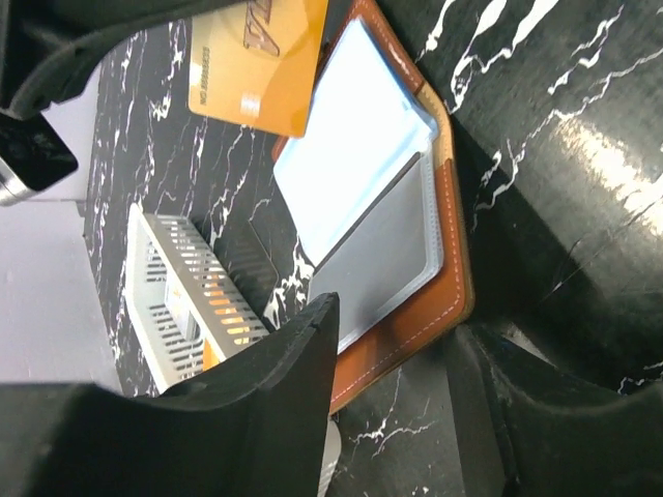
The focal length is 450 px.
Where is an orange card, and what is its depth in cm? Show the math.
Pixel: (259, 56)
Opposite edges: (190, 48), (315, 70)
Span in the image = √((315 - 190)² + (70 - 48)²) = 127 px
Actual span ≈ 5.4 cm
Distance = focal length × actual span / span in the image = 450 × 5.4 / 127 = 19.1 cm
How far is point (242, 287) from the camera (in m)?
0.307
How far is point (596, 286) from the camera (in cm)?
13.2
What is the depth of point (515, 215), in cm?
15.0
